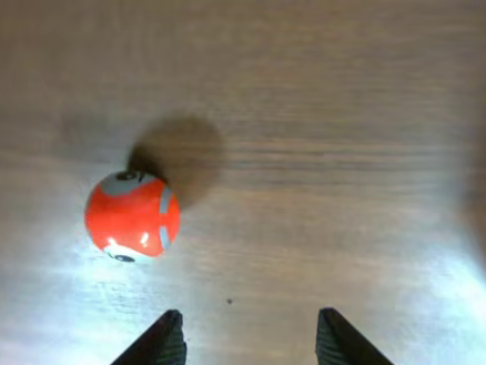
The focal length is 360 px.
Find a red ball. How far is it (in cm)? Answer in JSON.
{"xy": [133, 211], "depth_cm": 21.6}
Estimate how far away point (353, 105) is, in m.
0.22
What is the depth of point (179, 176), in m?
0.26
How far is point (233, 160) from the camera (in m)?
0.24
